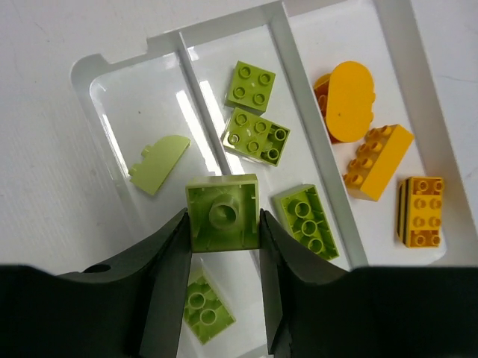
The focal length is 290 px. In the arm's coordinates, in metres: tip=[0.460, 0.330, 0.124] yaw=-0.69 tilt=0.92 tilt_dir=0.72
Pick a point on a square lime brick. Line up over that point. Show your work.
Square lime brick: at (222, 203)
Where the gripper would land: (226, 215)
Offset right in the picture: about -0.006 m
Offset up in the picture: about 0.007 m
Picture right, in the arm's axes = (cos(yaw), sin(yaw)) = (cos(-0.69), sin(-0.69)) = (0.771, -0.637)
Picture up, in the arm's axes = (-sin(yaw), cos(yaw)) = (0.637, 0.771)
Move = offset right * picture right + offset up * picture up = -0.006 * (0.771, -0.637) + 0.007 * (0.637, 0.771) = (0.000, 0.009) m
New position = tip + move = (0.460, 0.330) + (0.000, 0.009) = (0.460, 0.339) m
Distance to move = sqrt(0.000^2 + 0.009^2) = 0.009 m
Already lined up (within 0.02 m)? 0.009 < 0.02, so yes
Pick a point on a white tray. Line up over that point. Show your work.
White tray: at (158, 93)
Where the gripper would land: (226, 215)
Offset right in the picture: about -0.041 m
Offset up in the picture: about 0.088 m
Picture right, in the arm's axes = (cos(yaw), sin(yaw)) = (cos(-0.69), sin(-0.69)) = (0.771, -0.637)
Picture up, in the arm's axes = (-sin(yaw), cos(yaw)) = (0.637, 0.771)
Move = offset right * picture right + offset up * picture up = -0.041 * (0.771, -0.637) + 0.088 * (0.637, 0.771) = (0.024, 0.094) m
New position = tip + move = (0.460, 0.330) + (0.024, 0.094) = (0.484, 0.424) m
Distance to move = sqrt(0.024^2 + 0.094^2) = 0.097 m
Already lined up (within 0.02 m)? 0.097 >= 0.02, so no
